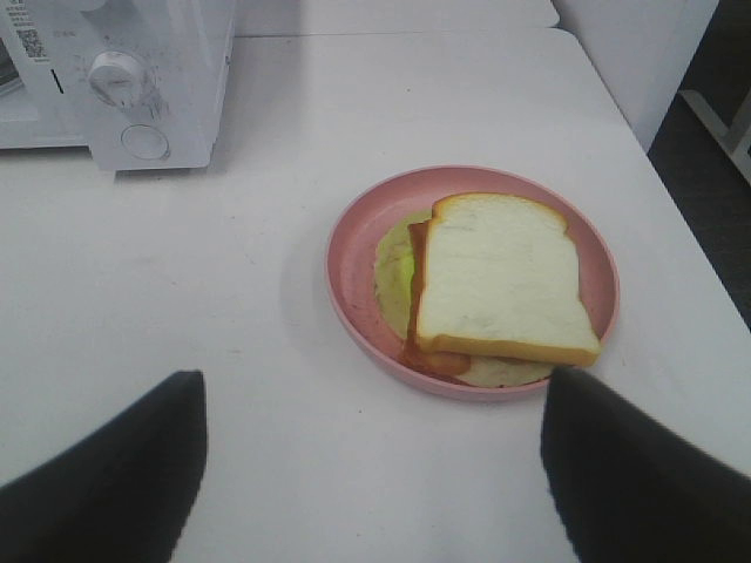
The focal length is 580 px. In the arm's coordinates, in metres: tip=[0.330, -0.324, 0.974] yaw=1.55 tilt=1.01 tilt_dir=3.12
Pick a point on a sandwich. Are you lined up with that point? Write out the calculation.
Sandwich: pixel (499, 283)
Going straight down, the gripper lands: below the picture
Error right in the picture ≈ 0.089 m
Error up in the picture ≈ 0.168 m
Picture right, in the arm's axes = (cos(yaw), sin(yaw)) = (cos(1.55), sin(1.55)) = (0.021, 1.000)
Picture up, in the arm's axes = (-sin(yaw), cos(yaw)) = (-1.000, 0.021)
Move = error right × picture right + error up × picture up = 0.089 × (0.021, 1.000) + 0.168 × (-1.000, 0.021) = (-0.166, 0.093) m
Target = tip + move = (0.330, -0.324) + (-0.166, 0.093) = (0.164, -0.231) m
Length of the move = √((-0.166)² + 0.093²) = 0.190 m
Lined up (within 0.02 m)? 0.190 ≥ 0.02, so no
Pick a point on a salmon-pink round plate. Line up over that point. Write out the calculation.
Salmon-pink round plate: pixel (353, 251)
Going straight down, the gripper lands: below the picture
Error right in the picture ≈ -0.007 m
Error up in the picture ≈ 0.229 m
Picture right, in the arm's axes = (cos(yaw), sin(yaw)) = (cos(1.55), sin(1.55)) = (0.021, 1.000)
Picture up, in the arm's axes = (-sin(yaw), cos(yaw)) = (-1.000, 0.021)
Move = error right × picture right + error up × picture up = -0.007 × (0.021, 1.000) + 0.229 × (-1.000, 0.021) = (-0.229, -0.002) m
Target = tip + move = (0.330, -0.324) + (-0.229, -0.002) = (0.101, -0.326) m
Length of the move = √((-0.229)² + (-0.002)²) = 0.229 m
Already lined up (within 0.02 m)? 0.229 ≥ 0.02, so no
